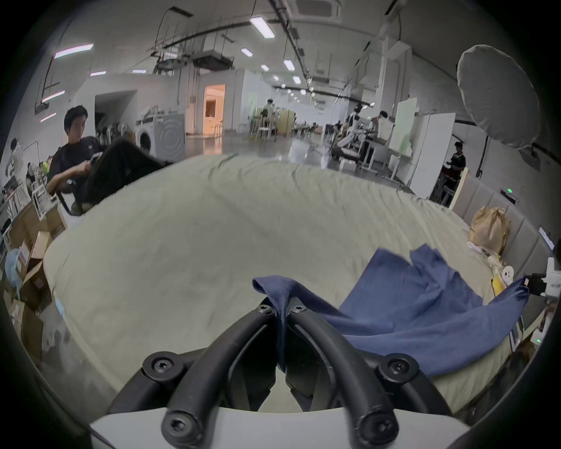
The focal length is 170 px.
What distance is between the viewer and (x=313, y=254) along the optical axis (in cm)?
34.2

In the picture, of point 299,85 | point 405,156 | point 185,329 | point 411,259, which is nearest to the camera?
point 185,329

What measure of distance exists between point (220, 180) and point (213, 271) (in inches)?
17.46

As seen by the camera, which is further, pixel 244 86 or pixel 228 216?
pixel 244 86

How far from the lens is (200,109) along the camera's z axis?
5318 millimetres

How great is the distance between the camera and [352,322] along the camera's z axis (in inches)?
8.16

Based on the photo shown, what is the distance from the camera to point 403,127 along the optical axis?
2.817 m

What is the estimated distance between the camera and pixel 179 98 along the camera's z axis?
4649mm

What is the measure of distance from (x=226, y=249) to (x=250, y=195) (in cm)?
25.3

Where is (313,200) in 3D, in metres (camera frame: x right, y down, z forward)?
(0.113, -0.084, 0.560)

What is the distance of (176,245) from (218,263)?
10.8 centimetres

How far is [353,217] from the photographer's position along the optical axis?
500 millimetres

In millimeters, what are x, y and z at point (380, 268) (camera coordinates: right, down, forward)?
(217, 95, 314)

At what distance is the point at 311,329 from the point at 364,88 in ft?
26.173

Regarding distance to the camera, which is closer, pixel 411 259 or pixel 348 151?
pixel 411 259

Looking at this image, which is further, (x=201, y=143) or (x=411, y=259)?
(x=201, y=143)

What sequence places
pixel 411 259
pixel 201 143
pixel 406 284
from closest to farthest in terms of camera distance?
pixel 406 284 → pixel 411 259 → pixel 201 143

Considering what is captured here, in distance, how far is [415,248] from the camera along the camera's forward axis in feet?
1.317

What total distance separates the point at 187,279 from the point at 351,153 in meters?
4.051

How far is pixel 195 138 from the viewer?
16.637 feet

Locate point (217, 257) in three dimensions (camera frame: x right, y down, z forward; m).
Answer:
(-0.120, 0.061, 0.300)

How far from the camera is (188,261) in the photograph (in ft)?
0.911

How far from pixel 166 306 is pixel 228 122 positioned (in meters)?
7.249
